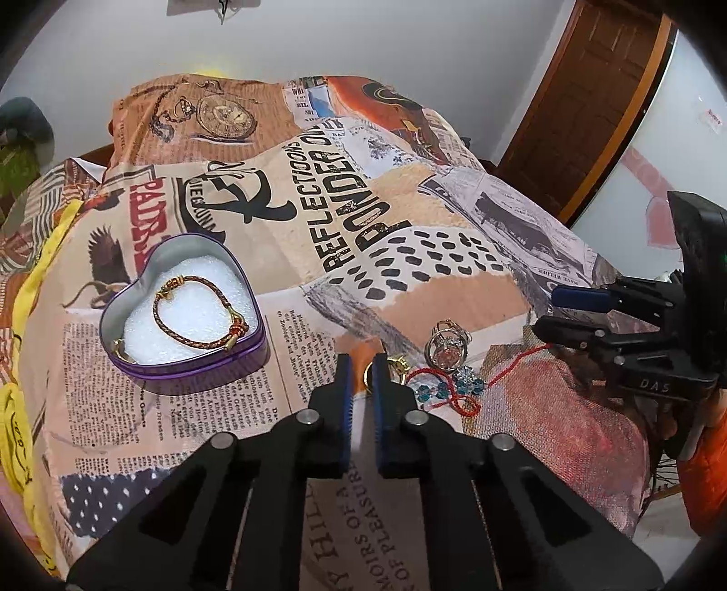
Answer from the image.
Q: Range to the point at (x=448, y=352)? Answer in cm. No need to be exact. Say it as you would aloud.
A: fourteen centimetres
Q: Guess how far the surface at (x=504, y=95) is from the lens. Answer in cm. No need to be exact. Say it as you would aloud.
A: one hundred forty-three centimetres
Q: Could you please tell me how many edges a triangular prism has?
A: Nine edges
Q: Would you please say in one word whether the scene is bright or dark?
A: Bright
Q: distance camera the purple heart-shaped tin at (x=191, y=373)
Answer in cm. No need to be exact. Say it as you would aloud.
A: eleven centimetres
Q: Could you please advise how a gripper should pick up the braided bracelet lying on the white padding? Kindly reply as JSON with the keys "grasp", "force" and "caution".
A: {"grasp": "pinch one side of the braided band from above", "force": "gentle", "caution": "avoid catching the white padding or the rim of the container"}
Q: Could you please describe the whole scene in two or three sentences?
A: A printed fabric covered in newspaper-style text and pictures is spread out, with an open container and a small pile of jewellery and red cord resting on it. Black gripper jaws reach in from the bottom, and another black gripper-like device enters from the right. A pale wall and a dark brown door are in the background.
